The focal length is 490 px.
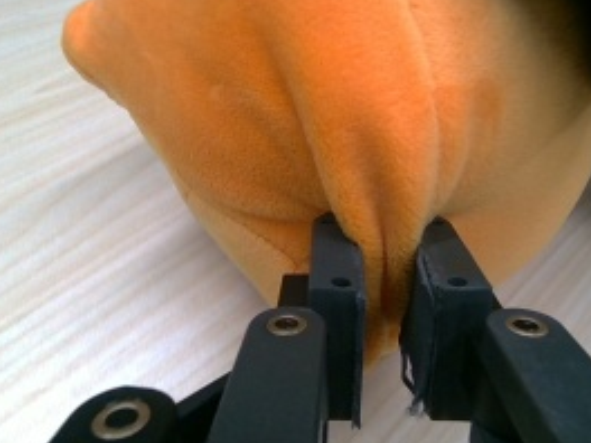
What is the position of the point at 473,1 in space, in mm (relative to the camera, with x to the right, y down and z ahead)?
(37, -46, 98)

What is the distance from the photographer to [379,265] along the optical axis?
0.298ft

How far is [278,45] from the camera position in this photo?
99 mm

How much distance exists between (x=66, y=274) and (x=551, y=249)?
16.4 cm

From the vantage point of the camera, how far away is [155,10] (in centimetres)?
9.3

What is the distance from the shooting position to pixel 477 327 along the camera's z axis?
0.074 metres

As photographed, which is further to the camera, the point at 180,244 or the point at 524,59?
the point at 180,244

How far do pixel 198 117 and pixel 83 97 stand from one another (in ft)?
0.453

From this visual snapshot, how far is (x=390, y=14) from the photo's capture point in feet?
0.257

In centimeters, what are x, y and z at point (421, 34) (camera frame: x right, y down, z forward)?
(2.3, -3.4, 8.6)

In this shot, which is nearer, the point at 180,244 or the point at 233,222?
the point at 233,222

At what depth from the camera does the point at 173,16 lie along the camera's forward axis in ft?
0.299

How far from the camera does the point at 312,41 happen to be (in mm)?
91

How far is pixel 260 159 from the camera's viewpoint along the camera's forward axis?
9.5 centimetres

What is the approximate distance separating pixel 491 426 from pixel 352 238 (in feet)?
0.127

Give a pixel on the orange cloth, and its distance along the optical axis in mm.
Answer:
(332, 104), 81 mm

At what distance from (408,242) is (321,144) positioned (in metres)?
0.024

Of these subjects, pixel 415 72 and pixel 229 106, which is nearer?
pixel 415 72
